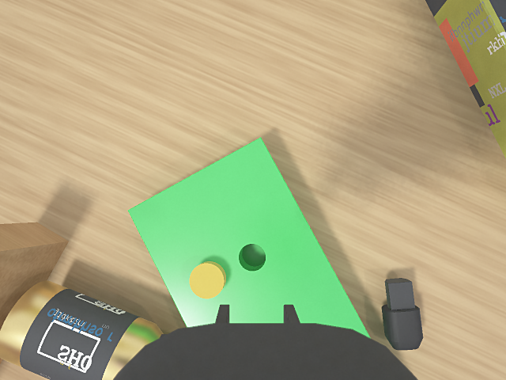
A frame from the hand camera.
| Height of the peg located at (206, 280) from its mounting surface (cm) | 1 cm |
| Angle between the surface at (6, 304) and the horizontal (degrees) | 90 degrees |
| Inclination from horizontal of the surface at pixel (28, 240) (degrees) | 90 degrees |
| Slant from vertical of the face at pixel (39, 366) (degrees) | 61 degrees |
